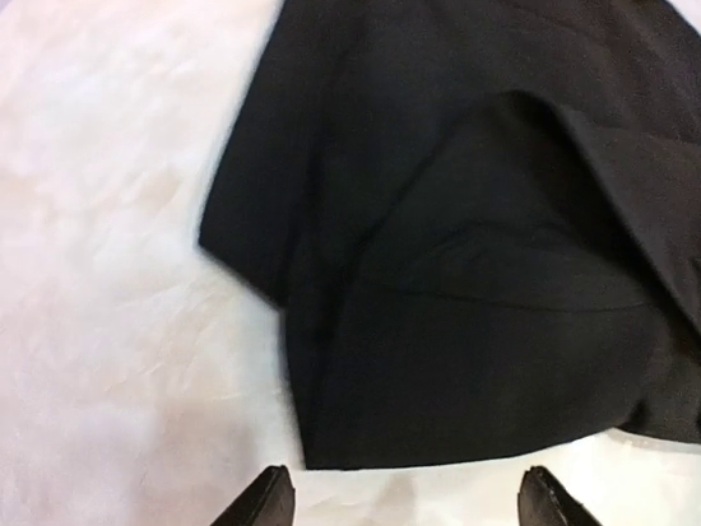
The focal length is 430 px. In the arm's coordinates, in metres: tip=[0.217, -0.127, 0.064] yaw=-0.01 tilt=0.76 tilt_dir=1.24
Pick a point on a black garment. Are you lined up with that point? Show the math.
Black garment: at (519, 213)
Where the gripper would land if lowered vertically: (367, 461)
Error right in the picture ≈ 0.063 m
Error up in the picture ≈ 0.098 m
Picture right, in the arm's axes = (cos(yaw), sin(yaw)) = (cos(-0.01), sin(-0.01)) = (1.000, -0.010)
Picture up, in the arm's axes = (-sin(yaw), cos(yaw)) = (0.010, 1.000)
Move = error right × picture right + error up × picture up = 0.063 × (1.000, -0.010) + 0.098 × (0.010, 1.000) = (0.064, 0.097) m
Goal = tip + move = (0.217, -0.127) + (0.064, 0.097) = (0.281, -0.030) m
Length of the move = √(0.064² + 0.097²) = 0.116 m
Lined up (within 0.02 m)? 0.116 ≥ 0.02, so no
